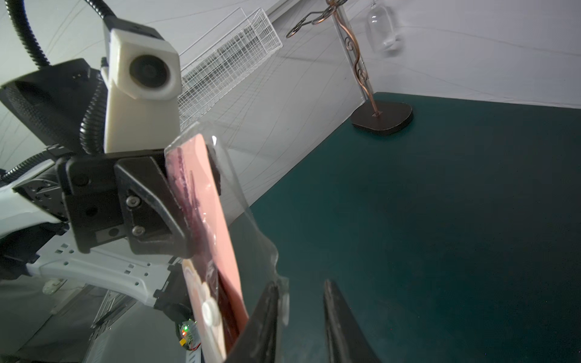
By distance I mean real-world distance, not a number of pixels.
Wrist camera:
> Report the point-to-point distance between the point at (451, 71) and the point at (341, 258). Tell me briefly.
Around 50.1 cm, point to point.
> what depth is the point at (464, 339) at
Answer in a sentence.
It's about 25.1 cm away.
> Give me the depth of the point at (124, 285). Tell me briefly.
36.0 cm from the camera.
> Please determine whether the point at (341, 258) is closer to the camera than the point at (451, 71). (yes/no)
Yes
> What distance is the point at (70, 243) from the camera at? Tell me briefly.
Estimated at 33.7 cm.
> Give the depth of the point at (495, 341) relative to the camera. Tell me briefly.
23.8 cm.
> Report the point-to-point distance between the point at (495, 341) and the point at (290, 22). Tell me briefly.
Roughly 76.8 cm.
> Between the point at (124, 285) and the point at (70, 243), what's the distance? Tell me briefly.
Around 10.7 cm, point to point.
